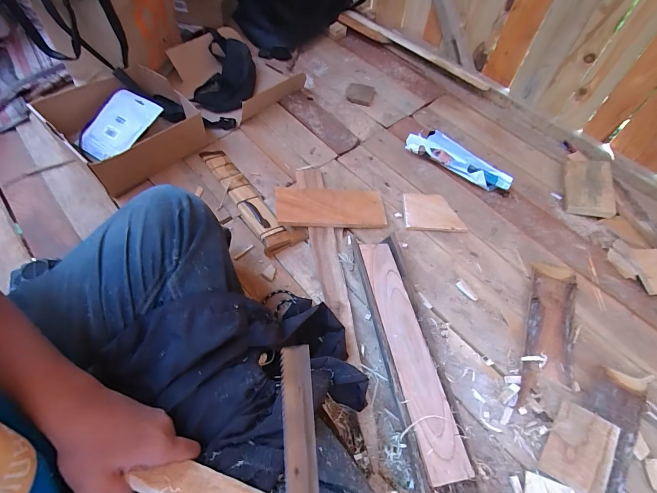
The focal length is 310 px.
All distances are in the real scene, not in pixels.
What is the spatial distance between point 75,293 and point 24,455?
0.176m

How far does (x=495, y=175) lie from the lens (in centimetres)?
74.2

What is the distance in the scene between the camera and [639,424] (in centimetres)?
50.2

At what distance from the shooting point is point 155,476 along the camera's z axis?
29.3 centimetres

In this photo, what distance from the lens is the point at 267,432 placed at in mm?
333

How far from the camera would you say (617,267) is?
0.675 m

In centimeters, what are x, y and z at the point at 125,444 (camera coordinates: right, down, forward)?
(-18.6, 18.1, 28.5)

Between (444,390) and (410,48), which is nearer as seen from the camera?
(444,390)

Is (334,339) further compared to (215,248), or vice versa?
(334,339)

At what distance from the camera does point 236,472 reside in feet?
1.041

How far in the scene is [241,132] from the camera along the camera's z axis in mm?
839

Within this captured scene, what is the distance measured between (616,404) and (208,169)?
927mm

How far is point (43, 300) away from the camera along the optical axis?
1.227ft

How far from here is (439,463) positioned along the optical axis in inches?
16.64

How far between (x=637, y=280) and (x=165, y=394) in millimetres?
892

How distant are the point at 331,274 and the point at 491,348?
32.6 centimetres

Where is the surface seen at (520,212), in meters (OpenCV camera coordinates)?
(0.459, -0.080, 0.748)

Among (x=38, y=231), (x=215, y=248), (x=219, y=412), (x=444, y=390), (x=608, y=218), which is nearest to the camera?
(x=219, y=412)

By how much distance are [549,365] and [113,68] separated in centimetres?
118.4

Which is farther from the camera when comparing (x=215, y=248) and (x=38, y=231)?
(x=38, y=231)

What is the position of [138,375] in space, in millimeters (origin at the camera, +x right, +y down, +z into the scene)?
(-217, 147, 356)

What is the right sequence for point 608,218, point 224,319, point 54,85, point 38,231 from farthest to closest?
1. point 54,85
2. point 608,218
3. point 38,231
4. point 224,319

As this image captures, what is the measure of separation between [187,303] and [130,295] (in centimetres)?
6.5
